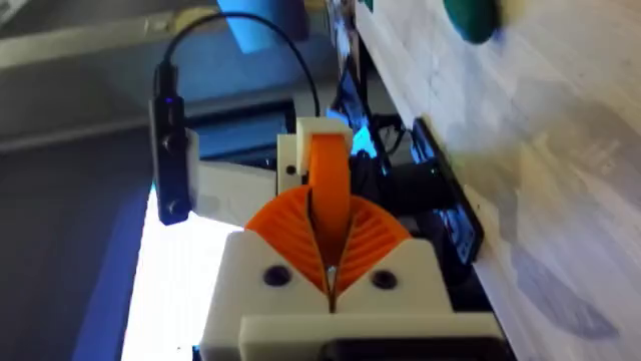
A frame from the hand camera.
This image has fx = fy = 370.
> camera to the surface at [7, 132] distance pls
Approximately 366 cm.
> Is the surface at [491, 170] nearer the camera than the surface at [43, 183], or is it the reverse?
The surface at [491, 170].
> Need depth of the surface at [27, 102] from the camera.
Approximately 346 cm.
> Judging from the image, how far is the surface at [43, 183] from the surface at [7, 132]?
Approximately 78 cm.
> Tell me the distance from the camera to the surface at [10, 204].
Approximately 328 cm.
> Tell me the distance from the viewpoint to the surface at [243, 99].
Approximately 367 cm.
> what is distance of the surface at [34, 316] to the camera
Approximately 271 cm.
